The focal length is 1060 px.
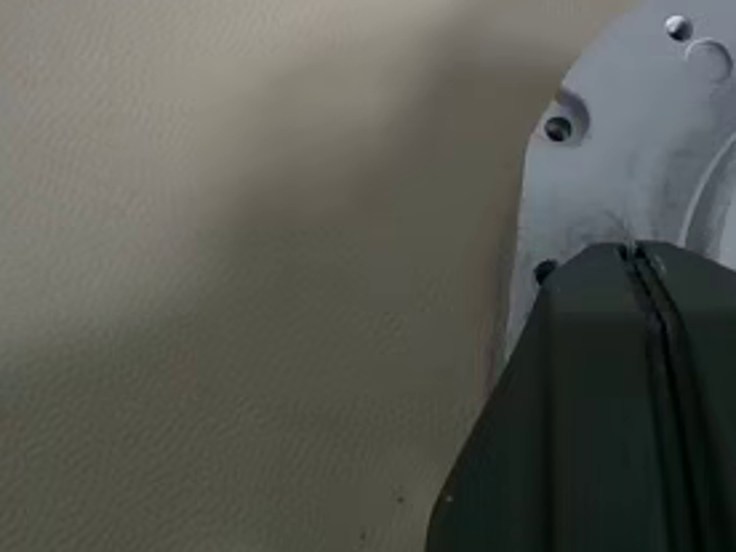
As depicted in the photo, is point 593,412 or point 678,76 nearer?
point 593,412

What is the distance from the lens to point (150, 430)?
0.116 meters

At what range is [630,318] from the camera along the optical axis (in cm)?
7.3

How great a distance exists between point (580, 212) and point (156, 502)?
5.3 cm

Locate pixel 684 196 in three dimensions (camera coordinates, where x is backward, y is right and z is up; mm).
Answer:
(-103, 32, 8)

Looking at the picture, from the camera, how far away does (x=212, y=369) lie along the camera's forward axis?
120mm

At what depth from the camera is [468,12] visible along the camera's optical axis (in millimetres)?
144

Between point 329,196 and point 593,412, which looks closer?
point 593,412

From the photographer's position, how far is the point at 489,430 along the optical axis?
0.233 feet

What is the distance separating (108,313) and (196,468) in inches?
0.75

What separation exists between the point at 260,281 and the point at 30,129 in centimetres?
3.0

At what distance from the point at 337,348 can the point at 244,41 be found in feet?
0.128

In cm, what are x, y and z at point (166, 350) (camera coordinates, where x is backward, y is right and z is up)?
(-11.9, -2.1, -0.8)

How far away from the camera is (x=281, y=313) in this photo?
0.124 m

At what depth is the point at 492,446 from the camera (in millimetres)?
69

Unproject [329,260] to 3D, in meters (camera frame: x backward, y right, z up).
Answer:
(-0.128, -0.004, 0.002)

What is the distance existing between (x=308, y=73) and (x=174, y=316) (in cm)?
3.5

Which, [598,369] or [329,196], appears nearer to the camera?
[598,369]

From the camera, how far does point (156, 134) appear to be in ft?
0.409

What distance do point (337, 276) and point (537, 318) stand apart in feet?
0.172

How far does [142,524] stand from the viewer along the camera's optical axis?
0.373ft
